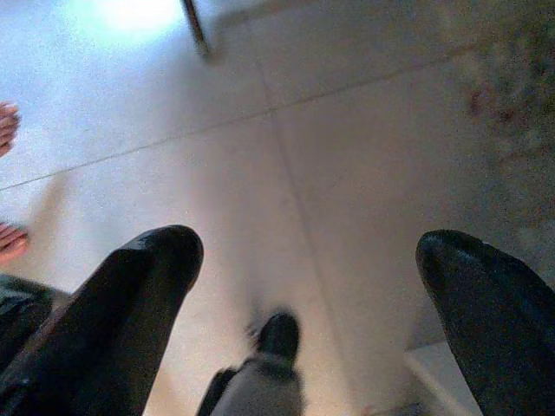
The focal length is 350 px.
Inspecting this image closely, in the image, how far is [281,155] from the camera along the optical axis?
0.612 meters

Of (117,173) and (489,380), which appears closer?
(489,380)

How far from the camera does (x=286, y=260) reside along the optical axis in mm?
607

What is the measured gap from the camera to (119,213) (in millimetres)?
623

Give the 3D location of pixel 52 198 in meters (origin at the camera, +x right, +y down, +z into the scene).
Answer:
(-0.408, -0.011, 0.634)

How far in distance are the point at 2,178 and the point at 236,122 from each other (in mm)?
444

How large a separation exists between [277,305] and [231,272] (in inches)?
3.88

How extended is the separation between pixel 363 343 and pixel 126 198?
48.4cm

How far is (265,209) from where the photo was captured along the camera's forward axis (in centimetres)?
61.1

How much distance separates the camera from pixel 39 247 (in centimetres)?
62.6

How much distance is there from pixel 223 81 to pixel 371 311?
0.475m

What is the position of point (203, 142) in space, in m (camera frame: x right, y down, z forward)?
(-0.132, -0.109, 0.622)

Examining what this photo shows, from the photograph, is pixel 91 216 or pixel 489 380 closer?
pixel 489 380

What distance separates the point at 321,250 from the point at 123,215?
35.3 cm

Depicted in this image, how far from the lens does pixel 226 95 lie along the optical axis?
2.038ft

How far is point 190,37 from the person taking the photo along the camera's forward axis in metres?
0.629

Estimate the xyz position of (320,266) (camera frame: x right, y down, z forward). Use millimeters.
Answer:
(73, 107, 603)

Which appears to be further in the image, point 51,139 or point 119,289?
point 51,139

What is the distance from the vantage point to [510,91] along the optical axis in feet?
1.951

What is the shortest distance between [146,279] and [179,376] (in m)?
0.621

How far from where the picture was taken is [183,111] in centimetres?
62.7
